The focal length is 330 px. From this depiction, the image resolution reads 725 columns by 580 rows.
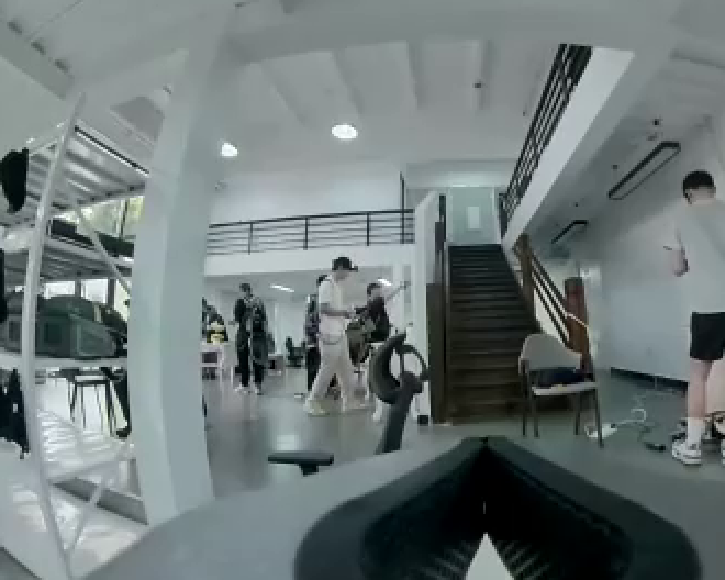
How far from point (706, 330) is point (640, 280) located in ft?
8.251

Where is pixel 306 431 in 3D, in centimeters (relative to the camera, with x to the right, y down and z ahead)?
(-55.2, 127.9, 302.5)

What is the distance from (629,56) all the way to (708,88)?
1.073 meters

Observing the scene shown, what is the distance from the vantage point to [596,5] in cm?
105.4

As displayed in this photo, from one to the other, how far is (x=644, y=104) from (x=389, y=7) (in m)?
2.148

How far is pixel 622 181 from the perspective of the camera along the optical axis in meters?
2.465

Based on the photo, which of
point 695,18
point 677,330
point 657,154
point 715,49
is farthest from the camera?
point 677,330

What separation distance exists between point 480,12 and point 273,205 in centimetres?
499.1

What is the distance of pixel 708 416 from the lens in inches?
48.70

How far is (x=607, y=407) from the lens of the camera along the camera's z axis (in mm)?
2432

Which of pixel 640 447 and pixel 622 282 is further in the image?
pixel 622 282

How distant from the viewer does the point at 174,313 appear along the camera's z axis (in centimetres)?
143.8

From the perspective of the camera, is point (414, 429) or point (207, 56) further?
point (414, 429)

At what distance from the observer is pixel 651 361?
2814 millimetres

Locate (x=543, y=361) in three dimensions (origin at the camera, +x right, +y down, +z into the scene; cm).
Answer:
(121.1, 51.5, 200.7)

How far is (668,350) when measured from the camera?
249.1cm

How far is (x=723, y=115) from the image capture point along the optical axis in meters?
1.450

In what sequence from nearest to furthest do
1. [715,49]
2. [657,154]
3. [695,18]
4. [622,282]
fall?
[695,18], [715,49], [657,154], [622,282]

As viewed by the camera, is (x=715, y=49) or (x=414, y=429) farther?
(x=414, y=429)

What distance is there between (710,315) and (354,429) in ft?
9.423

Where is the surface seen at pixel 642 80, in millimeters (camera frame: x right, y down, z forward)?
(1645, -1358, 1335)

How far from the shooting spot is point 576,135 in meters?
2.199

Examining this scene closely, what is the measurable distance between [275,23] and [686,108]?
3.113 m
